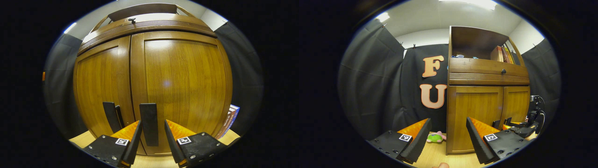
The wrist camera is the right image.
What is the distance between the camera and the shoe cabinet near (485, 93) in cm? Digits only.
32
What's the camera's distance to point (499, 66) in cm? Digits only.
33
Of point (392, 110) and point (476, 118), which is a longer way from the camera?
point (392, 110)
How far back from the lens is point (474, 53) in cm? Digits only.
81
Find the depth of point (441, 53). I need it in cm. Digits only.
101
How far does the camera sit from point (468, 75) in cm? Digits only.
33
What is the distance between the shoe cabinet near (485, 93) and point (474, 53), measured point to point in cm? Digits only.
71
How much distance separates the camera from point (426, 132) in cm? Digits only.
10
